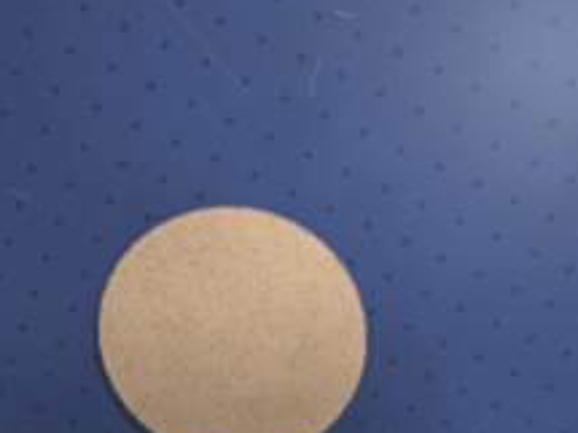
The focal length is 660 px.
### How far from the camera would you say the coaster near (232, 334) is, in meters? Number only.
0.226

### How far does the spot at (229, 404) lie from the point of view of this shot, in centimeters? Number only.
23.0

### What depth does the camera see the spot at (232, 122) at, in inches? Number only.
8.5

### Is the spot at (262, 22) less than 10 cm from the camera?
no

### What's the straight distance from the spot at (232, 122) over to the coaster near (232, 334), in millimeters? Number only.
71

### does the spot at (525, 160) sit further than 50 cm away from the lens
no

